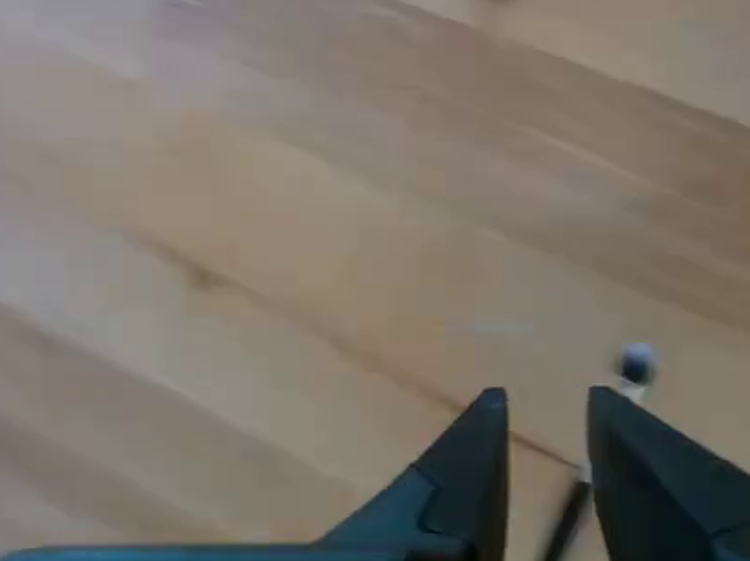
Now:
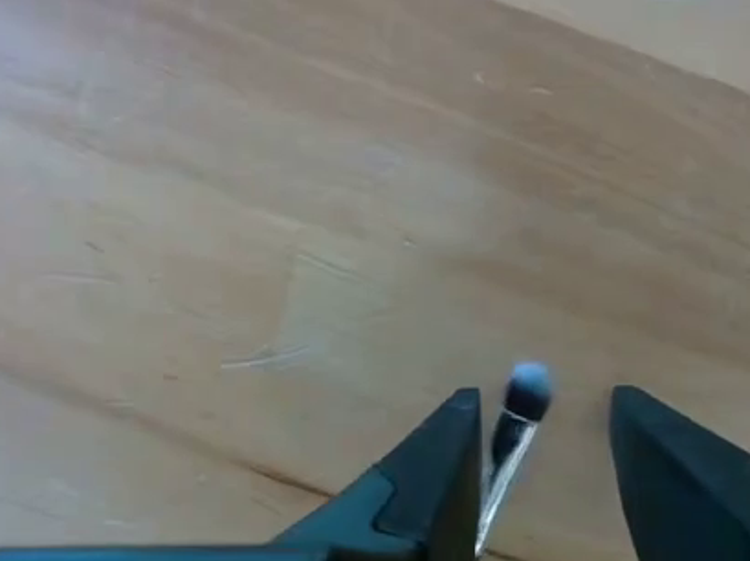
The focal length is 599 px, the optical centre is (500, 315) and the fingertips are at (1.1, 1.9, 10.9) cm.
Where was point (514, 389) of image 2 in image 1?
[629, 358]
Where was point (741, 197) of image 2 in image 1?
out of view
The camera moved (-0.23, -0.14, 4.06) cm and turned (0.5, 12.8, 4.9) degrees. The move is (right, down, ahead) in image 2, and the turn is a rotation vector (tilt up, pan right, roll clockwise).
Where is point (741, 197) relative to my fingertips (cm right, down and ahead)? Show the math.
Same point in image 1: out of view, so can't triangulate
Depth by eye ≈ 9.6 cm
Right of the camera = (x − centre x) × depth ÷ focal length = (741 − 500) × 9.6 ÷ 599 = 3.9 cm
Down from the camera = (y − centre y) × depth ÷ focal length = (197 − 315) × 9.6 ÷ 599 = -1.9 cm
Offset = (right, down, depth) − fingertips = (3.9, -1.9, 9.6) − (1.1, 1.9, 10.9) = (2.8, -3.8, -1.3) cm
If I closed now, would that point be between the fingertips? no
